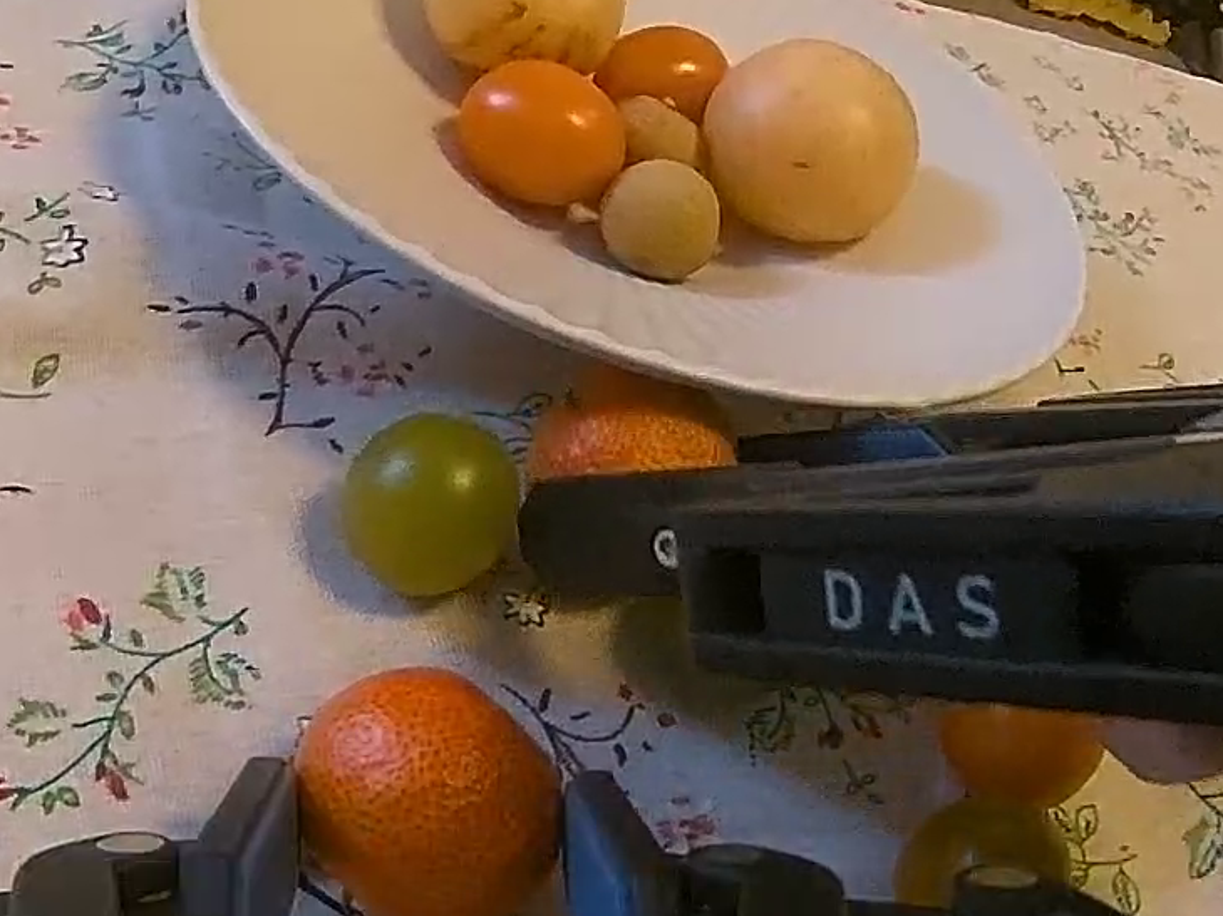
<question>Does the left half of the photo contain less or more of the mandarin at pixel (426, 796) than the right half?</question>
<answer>More</answer>
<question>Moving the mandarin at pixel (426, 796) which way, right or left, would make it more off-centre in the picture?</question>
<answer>Left</answer>
